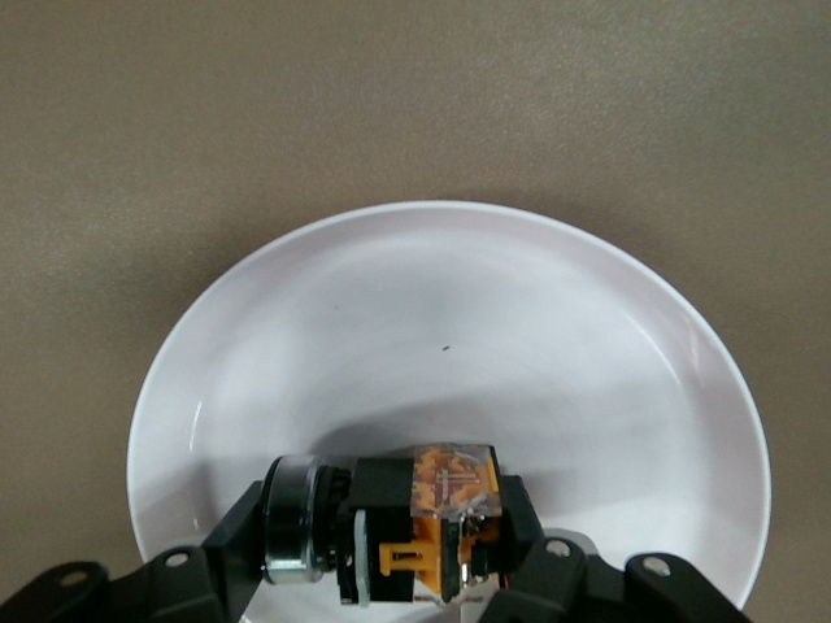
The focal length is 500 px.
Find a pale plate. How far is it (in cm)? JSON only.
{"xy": [387, 327], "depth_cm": 14.7}
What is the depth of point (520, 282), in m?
0.14
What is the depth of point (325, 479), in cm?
14.2
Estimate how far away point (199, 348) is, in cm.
14.5
